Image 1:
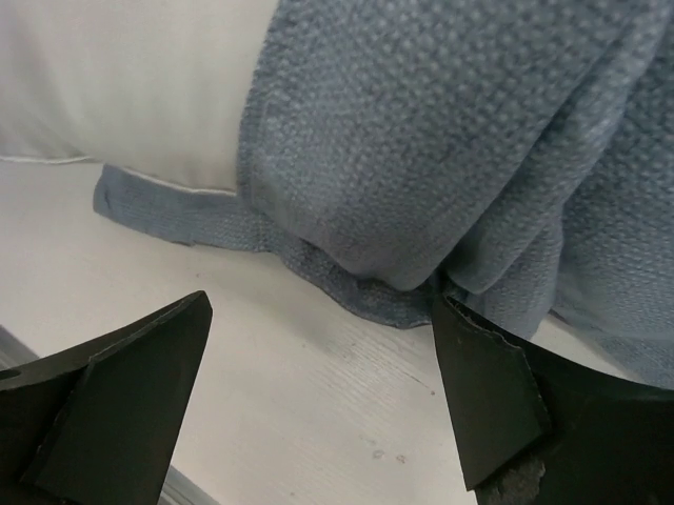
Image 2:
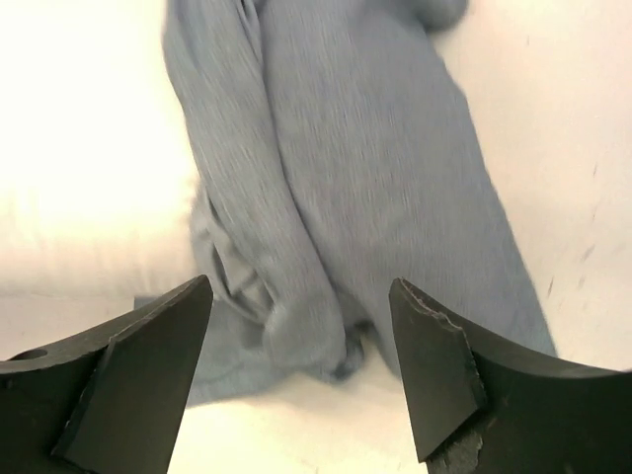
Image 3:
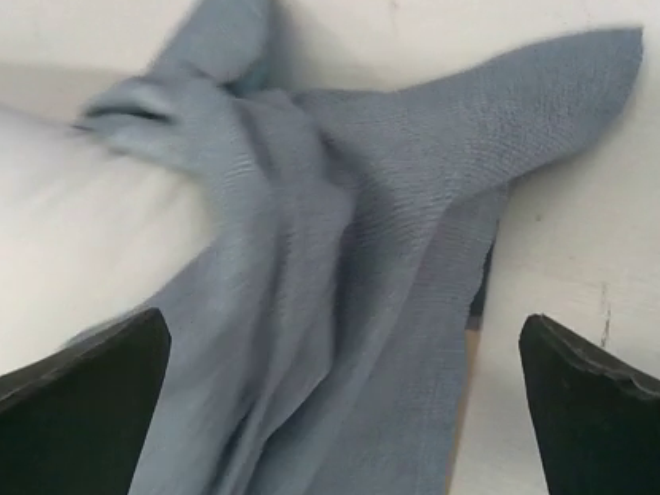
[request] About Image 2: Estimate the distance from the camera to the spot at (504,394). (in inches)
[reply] 2.3 inches
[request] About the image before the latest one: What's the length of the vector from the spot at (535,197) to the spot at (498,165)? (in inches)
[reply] 1.8 inches
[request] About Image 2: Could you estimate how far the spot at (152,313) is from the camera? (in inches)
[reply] 4.0 inches
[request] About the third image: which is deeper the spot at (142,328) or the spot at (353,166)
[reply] The spot at (353,166)
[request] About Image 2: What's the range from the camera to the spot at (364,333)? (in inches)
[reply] 13.6 inches
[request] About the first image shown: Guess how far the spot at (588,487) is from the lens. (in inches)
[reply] 2.5 inches
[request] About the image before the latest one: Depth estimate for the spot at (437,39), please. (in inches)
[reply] 17.5 inches
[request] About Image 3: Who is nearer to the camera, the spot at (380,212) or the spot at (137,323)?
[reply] The spot at (137,323)
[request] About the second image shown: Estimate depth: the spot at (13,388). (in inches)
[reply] 2.1 inches
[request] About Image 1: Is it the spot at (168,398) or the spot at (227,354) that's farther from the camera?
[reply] The spot at (227,354)
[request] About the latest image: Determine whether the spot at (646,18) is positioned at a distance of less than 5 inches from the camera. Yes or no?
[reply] No
